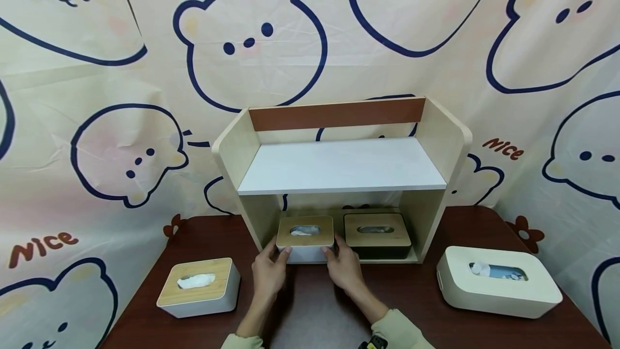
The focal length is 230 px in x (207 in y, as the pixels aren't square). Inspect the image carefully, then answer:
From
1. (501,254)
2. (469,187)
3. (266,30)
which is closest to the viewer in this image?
(266,30)

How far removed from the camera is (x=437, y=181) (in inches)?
19.90

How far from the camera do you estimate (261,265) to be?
0.48 meters

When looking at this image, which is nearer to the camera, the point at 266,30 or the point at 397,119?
the point at 266,30

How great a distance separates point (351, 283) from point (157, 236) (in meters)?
0.55

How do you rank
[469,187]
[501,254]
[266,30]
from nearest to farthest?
[266,30] < [501,254] < [469,187]

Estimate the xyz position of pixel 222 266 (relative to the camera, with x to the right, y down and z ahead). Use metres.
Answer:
(-0.208, 0.227, 0.515)

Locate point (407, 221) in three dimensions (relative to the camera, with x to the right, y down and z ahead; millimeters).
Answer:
(255, 142, 643)

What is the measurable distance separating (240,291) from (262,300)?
0.532 ft

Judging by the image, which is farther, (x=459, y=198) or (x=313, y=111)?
(x=459, y=198)

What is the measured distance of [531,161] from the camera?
1.961 feet

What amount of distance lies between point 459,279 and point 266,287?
1.247 ft

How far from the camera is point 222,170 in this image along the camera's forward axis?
0.41m

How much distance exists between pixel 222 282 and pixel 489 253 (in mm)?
567

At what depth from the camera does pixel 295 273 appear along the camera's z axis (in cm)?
58.0

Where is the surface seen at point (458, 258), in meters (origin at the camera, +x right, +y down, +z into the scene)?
(0.299, 0.195, 0.486)

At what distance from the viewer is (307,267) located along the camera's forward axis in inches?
23.28

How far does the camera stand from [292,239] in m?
0.56

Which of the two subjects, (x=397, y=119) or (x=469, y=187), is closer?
(x=397, y=119)

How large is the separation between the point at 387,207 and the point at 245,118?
1.673 ft

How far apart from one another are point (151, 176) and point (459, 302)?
76.7 centimetres

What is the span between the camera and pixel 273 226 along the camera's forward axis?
638mm

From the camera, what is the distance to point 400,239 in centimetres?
56.5
